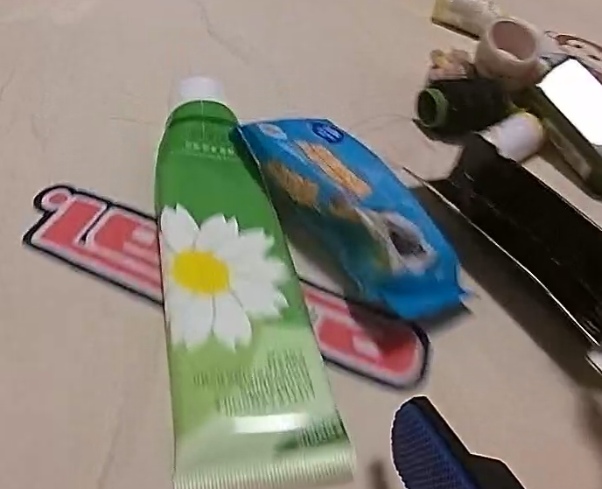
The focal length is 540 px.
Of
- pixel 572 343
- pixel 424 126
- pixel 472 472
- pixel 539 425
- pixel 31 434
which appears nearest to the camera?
pixel 472 472

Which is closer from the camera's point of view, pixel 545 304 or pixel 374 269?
pixel 374 269

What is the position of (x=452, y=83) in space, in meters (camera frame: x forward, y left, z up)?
(0.250, -0.077, 0.077)

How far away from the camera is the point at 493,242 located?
7.31 inches

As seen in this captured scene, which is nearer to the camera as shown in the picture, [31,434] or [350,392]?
[31,434]

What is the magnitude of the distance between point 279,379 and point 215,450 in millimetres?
25

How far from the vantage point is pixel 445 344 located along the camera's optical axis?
16.5 cm

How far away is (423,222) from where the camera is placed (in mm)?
180

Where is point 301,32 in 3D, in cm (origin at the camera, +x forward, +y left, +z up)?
(32.0, -0.5, 13.2)

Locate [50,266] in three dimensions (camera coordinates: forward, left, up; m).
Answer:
(0.162, 0.081, -0.007)

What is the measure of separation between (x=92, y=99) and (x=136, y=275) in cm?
12.2

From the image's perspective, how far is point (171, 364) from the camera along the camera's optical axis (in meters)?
0.14

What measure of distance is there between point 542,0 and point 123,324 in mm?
540

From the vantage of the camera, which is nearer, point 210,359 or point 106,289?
point 210,359

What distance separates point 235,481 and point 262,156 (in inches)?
4.25

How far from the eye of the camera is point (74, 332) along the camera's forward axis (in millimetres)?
146

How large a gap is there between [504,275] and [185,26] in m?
0.24

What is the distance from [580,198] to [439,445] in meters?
0.19

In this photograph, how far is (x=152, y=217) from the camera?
0.19 metres

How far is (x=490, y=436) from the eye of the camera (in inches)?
5.63

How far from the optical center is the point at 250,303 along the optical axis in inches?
6.09

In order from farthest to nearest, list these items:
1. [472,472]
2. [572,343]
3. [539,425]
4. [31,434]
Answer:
[572,343], [539,425], [31,434], [472,472]

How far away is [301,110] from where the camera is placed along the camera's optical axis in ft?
0.83
